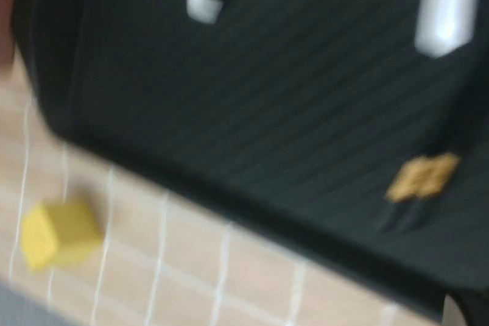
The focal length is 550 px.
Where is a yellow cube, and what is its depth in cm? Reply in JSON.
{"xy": [57, 233], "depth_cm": 37.5}
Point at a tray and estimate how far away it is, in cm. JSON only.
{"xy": [286, 91], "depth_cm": 29.4}
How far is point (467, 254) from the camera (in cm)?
23.8
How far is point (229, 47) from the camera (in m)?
0.315
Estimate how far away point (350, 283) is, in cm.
27.8
